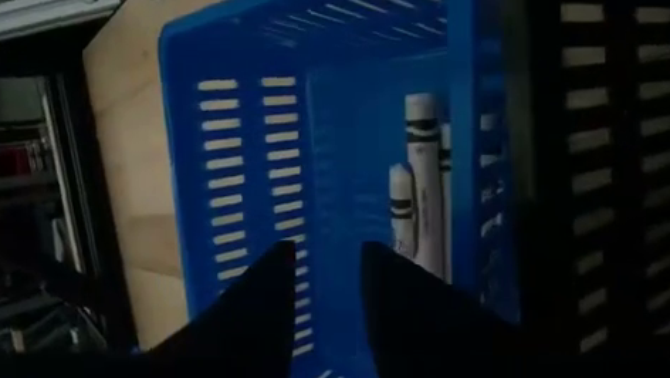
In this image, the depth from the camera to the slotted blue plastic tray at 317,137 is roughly 18.4 cm.
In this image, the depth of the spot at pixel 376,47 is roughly 14.6 cm.
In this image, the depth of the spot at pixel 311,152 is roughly 18.8 cm.
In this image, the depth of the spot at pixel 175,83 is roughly 16.2 cm.
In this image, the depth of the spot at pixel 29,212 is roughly 255.6 cm.
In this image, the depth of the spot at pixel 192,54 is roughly 16.3 cm.
